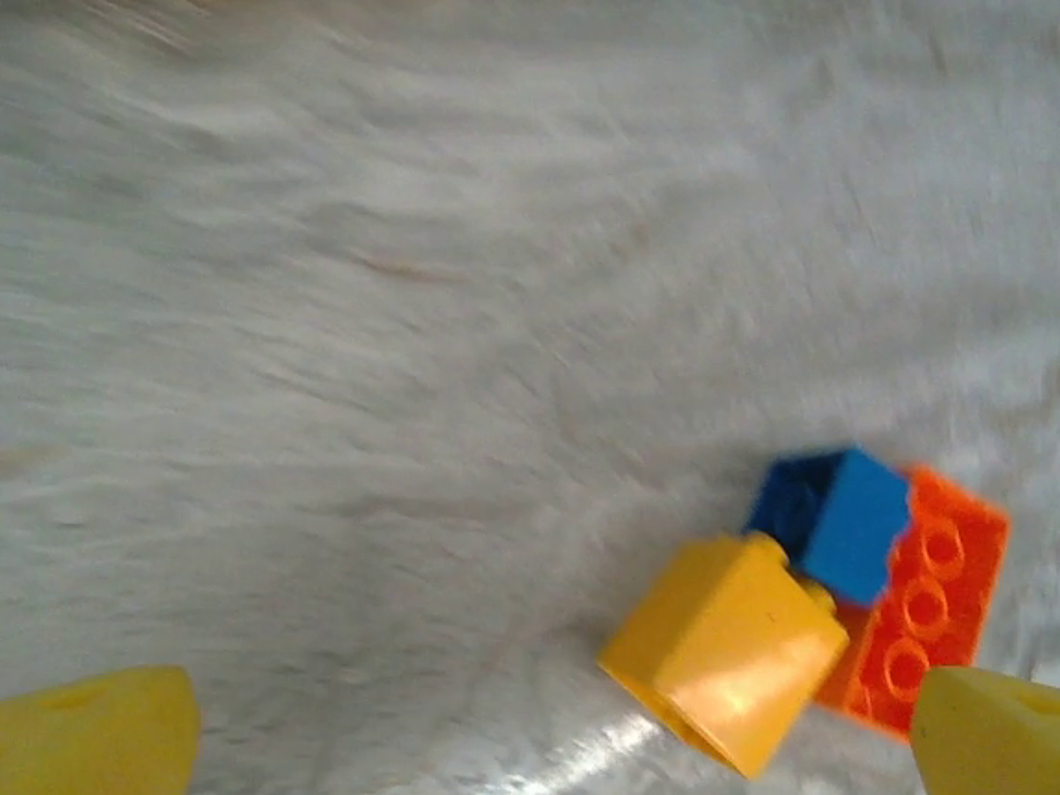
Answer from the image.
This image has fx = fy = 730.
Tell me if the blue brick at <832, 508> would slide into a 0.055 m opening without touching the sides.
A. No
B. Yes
B

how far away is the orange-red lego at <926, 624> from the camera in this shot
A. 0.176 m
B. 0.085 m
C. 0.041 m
A

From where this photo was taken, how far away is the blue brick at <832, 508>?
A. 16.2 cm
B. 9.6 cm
A

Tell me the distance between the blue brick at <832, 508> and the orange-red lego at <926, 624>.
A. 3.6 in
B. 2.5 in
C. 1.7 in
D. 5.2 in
C

